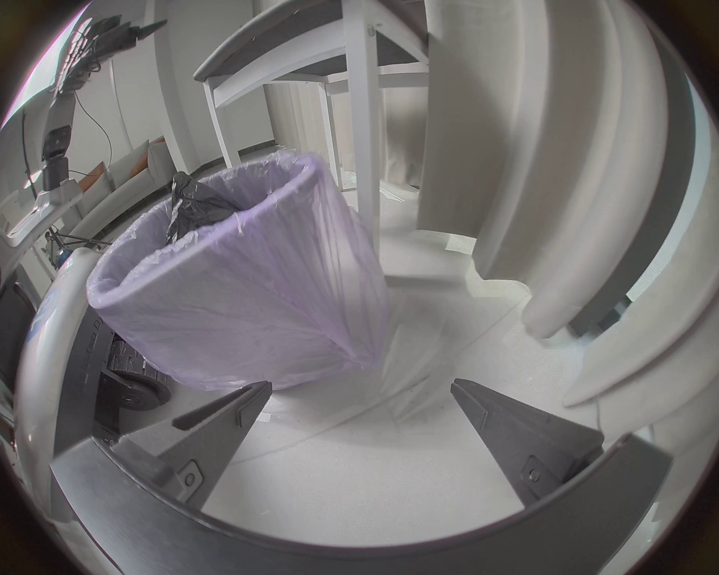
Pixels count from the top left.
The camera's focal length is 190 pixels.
Point (230, 246) sits 7.9 centimetres from the camera.
Point (331, 443) sits 20.8 centimetres from the camera.
The camera depth at point (515, 166) is 18.9 centimetres.
Judging by eye, point (466, 367) is 25.8 centimetres from the camera.
Of point (186, 280) and point (423, 353), the more distant from the viewpoint is point (423, 353).
In camera coordinates, point (439, 231) has a depth of 43.3 centimetres.
